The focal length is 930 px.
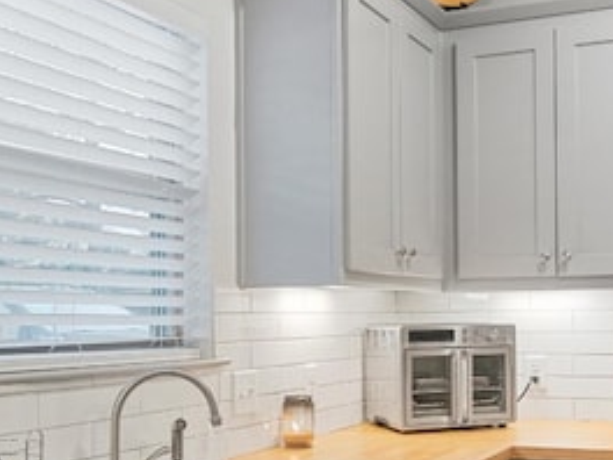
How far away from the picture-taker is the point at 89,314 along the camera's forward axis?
220 centimetres

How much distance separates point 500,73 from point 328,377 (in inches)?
47.0

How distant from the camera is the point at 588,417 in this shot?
3.23 m

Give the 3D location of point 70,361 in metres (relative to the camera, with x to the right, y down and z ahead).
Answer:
(-0.52, 0.30, 2.14)

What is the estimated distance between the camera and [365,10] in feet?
9.02

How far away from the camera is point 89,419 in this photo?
2.10 m

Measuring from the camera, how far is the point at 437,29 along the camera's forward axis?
328 centimetres

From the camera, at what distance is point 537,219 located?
10.2 ft

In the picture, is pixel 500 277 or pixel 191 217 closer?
pixel 191 217

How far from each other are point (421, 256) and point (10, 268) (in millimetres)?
1418

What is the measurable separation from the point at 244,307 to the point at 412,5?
116 cm

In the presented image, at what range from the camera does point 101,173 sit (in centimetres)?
226

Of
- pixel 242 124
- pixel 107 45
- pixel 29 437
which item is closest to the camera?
pixel 29 437

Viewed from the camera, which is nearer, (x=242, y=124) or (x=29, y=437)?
(x=29, y=437)

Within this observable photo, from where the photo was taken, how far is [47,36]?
214cm

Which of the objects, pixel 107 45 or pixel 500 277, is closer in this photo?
pixel 107 45

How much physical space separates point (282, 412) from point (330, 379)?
37 cm

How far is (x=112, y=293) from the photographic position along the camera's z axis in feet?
7.44

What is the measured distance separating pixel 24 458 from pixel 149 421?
40 centimetres

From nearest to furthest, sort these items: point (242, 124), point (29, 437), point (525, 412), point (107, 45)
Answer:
point (29, 437), point (107, 45), point (242, 124), point (525, 412)

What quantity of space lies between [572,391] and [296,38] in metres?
1.60

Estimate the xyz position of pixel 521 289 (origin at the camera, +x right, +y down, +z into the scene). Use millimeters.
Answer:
(735, 201, 3126)

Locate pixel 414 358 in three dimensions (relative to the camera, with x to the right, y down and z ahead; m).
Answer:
(0.35, 0.42, 2.98)
